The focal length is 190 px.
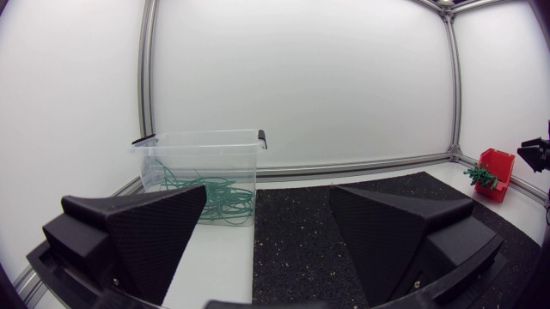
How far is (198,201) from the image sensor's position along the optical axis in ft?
0.309

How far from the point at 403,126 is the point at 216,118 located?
2.327 feet

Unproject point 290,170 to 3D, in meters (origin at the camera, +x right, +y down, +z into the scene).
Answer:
(0.076, 0.096, 0.609)

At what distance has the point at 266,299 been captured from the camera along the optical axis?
184 mm

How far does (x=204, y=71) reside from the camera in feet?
1.902

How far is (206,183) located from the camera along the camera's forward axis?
340 millimetres

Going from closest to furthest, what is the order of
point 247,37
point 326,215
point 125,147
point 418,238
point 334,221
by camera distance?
1. point 418,238
2. point 334,221
3. point 326,215
4. point 125,147
5. point 247,37

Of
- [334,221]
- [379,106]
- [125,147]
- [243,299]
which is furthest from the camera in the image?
[379,106]

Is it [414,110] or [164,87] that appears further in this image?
[414,110]

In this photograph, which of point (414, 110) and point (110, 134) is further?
point (414, 110)

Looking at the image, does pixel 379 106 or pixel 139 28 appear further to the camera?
pixel 379 106

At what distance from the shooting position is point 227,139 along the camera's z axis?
49.7cm

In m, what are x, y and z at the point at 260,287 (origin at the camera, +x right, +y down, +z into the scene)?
(-0.008, 0.196, 0.204)

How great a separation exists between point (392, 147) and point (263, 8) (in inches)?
27.44

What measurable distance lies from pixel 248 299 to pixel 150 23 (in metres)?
0.776

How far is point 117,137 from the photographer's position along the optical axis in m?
0.432

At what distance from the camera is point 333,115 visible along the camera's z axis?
0.623m

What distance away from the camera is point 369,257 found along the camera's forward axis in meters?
0.062

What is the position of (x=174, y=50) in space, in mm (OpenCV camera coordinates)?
(-312, -305, 559)

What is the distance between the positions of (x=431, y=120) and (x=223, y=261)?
935 millimetres

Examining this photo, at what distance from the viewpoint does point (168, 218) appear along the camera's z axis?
6.8 cm

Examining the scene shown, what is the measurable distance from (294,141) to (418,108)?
0.563 meters

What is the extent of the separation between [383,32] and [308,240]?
747 mm
